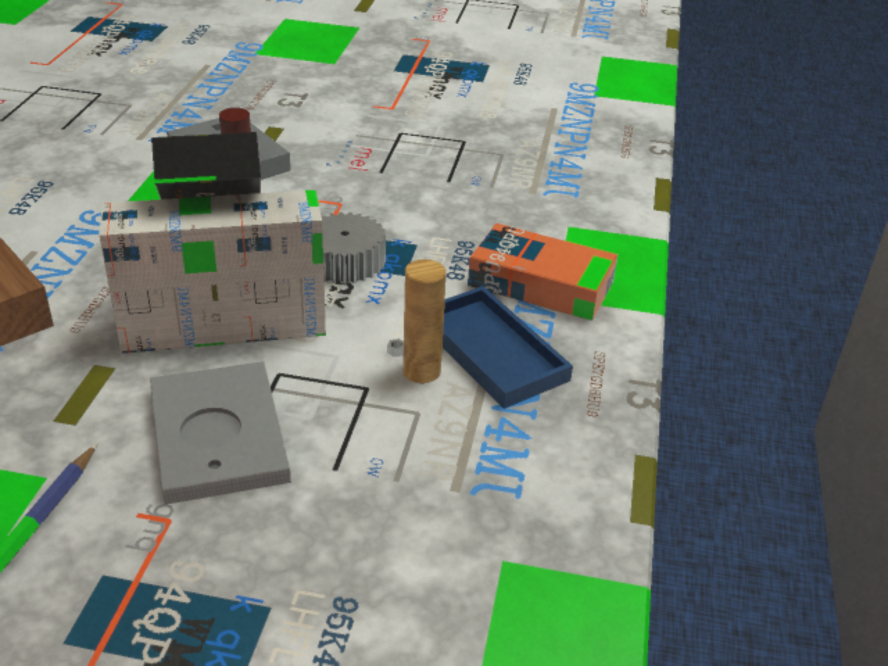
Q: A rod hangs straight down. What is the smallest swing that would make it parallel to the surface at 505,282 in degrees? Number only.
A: 0
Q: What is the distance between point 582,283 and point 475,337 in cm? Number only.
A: 7
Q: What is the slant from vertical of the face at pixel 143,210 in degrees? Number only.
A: 90
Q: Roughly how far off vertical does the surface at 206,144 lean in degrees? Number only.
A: 47
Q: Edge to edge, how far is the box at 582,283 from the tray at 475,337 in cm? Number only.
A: 1
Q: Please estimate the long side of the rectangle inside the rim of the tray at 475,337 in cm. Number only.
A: 8
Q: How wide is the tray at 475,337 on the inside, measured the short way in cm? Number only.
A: 4
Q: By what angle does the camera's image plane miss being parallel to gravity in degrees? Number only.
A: 38
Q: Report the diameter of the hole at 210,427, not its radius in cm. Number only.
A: 3
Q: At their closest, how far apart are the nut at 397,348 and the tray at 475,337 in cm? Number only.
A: 2
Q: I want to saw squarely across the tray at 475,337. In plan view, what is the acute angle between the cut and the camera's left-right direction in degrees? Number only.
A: 35
